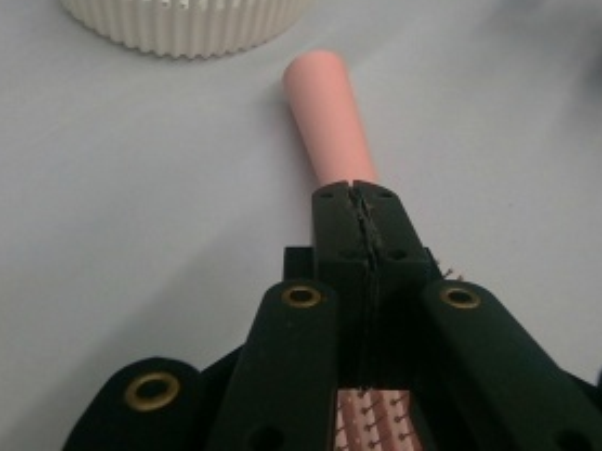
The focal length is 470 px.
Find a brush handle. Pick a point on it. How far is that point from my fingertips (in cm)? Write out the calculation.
Where the fingertips would meet: at (349, 222), depth ≈ 11.4 cm
Brush handle: at (317, 85), depth ≈ 20.4 cm
Ahead = object depth - fingertip depth = 20.4 - 11.4 = 9.0 cm
Right of the fingertips ≈ -0.6 cm
Down from the fingertips ≈ -5.3 cm
Distance = √(ahead² + right² + down²) = √(9.0² + (-0.6)² + (-5.3)²) = 10.5 cm
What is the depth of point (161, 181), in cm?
19.1
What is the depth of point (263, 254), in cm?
18.2
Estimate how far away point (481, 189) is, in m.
0.229
